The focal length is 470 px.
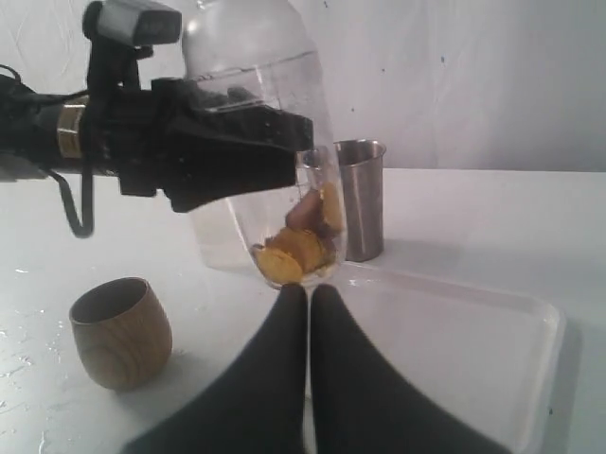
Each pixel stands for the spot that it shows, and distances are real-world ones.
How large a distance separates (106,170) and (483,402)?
1.004ft

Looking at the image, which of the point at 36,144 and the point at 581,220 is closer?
the point at 36,144

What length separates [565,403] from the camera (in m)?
0.319

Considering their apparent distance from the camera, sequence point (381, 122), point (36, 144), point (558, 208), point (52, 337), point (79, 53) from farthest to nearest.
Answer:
1. point (79, 53)
2. point (381, 122)
3. point (558, 208)
4. point (52, 337)
5. point (36, 144)

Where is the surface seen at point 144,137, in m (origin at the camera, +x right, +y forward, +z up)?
(-0.100, 0.297, 0.044)

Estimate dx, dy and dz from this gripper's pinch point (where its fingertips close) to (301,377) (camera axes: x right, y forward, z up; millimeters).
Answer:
(-2, -39, 4)

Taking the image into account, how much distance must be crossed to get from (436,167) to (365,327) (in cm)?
45.4

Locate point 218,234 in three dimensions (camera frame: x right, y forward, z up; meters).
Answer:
(-0.100, 0.554, -0.032)

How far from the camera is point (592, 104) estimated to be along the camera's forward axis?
0.655m

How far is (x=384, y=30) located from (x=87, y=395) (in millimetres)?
648

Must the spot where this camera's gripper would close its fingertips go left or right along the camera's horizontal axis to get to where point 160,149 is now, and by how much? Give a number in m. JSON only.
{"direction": "left", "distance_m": 0.092}

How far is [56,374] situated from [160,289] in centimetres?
14.1

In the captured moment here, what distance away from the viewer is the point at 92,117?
0.302 m

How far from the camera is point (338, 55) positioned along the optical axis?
2.662 feet

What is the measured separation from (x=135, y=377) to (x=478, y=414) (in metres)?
0.268

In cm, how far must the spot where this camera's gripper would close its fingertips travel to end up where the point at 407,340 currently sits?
30.7

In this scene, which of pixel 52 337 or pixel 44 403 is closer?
pixel 44 403

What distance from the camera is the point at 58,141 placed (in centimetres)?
31.8

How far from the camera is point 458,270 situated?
1.599 ft

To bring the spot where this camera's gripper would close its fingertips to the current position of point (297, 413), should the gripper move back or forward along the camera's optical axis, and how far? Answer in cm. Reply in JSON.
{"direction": "back", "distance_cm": 5.2}

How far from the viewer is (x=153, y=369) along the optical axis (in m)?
0.401

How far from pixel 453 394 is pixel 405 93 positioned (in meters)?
0.547

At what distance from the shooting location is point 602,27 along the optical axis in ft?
2.009

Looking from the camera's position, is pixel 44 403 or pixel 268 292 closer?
pixel 44 403

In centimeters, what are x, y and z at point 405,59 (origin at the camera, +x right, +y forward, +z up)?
(16.7, 75.4, 23.8)

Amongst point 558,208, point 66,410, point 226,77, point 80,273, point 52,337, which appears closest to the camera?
point 226,77

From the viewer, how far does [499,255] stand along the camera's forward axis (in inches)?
19.64
